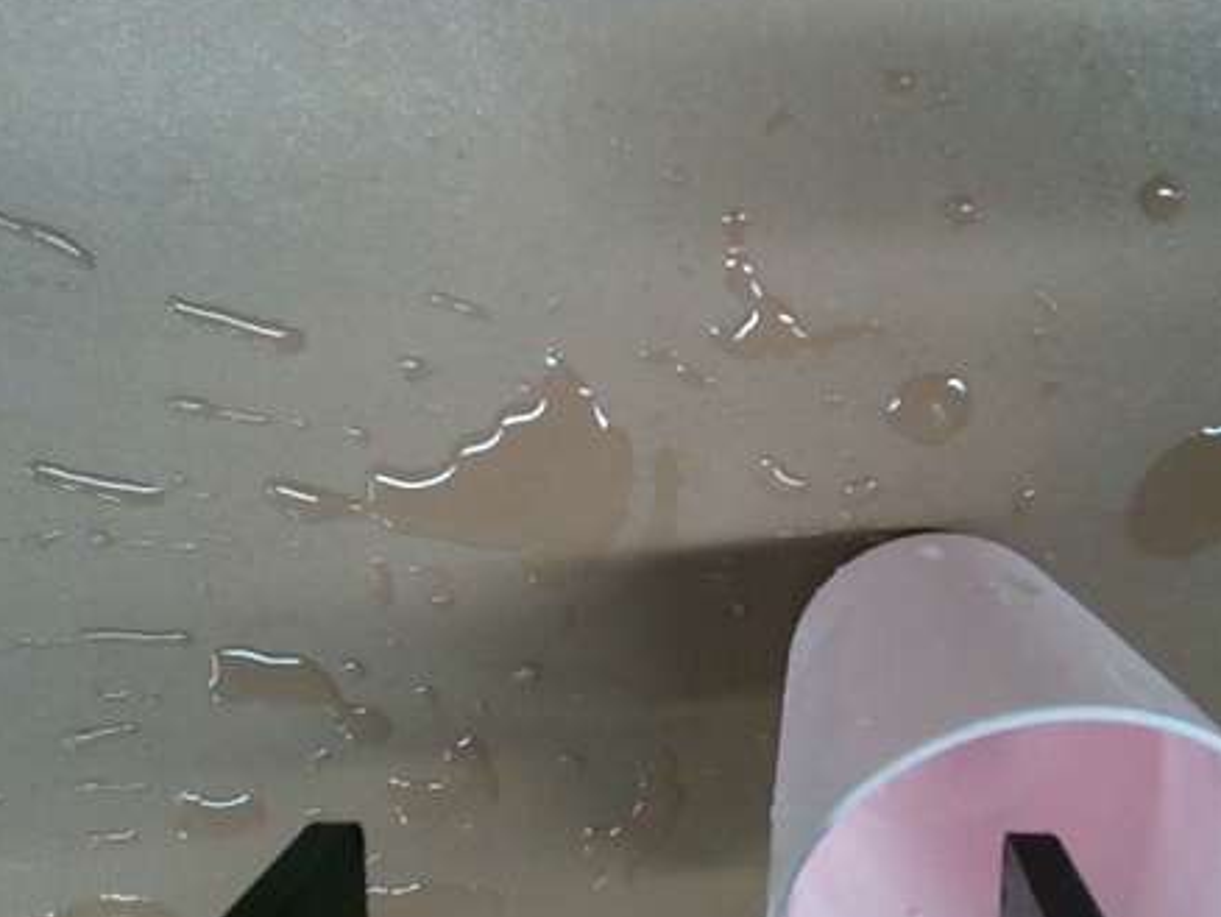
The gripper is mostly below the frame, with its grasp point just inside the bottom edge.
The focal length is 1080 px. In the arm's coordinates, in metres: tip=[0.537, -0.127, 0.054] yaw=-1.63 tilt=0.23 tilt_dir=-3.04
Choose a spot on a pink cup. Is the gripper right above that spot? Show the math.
Pink cup: at (963, 709)
Where the gripper would land: (690, 684)
Gap right in the image ≈ 0.038 m
Gap up in the image ≈ 0.037 m, after correcting for the viewing angle (in raw pixels, the point is below the landing spot)
Image right, in the arm's axes = (cos(yaw), sin(yaw)) = (cos(-1.63), sin(-1.63)) = (-0.059, -0.998)
Image up, in the arm's axes = (-sin(yaw), cos(yaw)) = (0.998, -0.059)
Move = gap right * image right + gap up * image up = 0.038 * (-0.059, -0.998) + 0.037 * (0.998, -0.059) = (0.035, -0.040) m
Goal = tip + move = (0.537, -0.127) + (0.035, -0.040) = (0.572, -0.167) m
Distance to move = sqrt(0.035^2 + (-0.040)^2) = 0.053 m
Lined up (within 0.02 m)? 0.053 >= 0.02, so no
